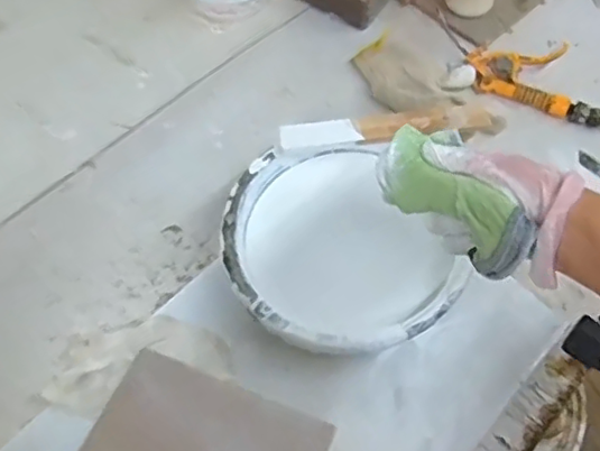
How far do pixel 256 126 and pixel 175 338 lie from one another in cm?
25.6

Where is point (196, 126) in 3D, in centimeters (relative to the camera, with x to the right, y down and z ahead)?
(-11.3, -11.2, 75.2)

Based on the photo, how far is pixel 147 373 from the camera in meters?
0.351

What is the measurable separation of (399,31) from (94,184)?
1.315 ft

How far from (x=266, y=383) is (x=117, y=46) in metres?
0.444

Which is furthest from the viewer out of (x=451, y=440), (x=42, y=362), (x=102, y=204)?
(x=102, y=204)

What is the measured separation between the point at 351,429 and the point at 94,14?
1.890 ft

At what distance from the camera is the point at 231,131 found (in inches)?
29.36

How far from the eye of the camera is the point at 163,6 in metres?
0.825

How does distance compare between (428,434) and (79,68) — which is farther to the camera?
(79,68)

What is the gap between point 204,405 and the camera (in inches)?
13.55

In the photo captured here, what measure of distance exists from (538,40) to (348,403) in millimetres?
523

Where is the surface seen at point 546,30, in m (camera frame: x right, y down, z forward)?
(0.321, -0.253, 0.808)

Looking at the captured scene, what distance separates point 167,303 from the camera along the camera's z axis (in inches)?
25.43

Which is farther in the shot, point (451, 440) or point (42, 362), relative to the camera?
point (42, 362)

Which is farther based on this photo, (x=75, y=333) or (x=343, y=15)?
(x=343, y=15)

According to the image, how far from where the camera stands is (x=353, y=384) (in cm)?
59.4

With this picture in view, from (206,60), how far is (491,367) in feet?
1.574

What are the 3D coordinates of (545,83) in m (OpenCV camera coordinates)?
(0.297, -0.171, 0.755)

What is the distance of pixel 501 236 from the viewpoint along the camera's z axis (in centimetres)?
42.8

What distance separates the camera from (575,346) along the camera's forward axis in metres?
0.429

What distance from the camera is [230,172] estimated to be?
72.4cm

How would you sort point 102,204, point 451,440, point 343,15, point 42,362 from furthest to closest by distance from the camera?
point 343,15, point 102,204, point 42,362, point 451,440
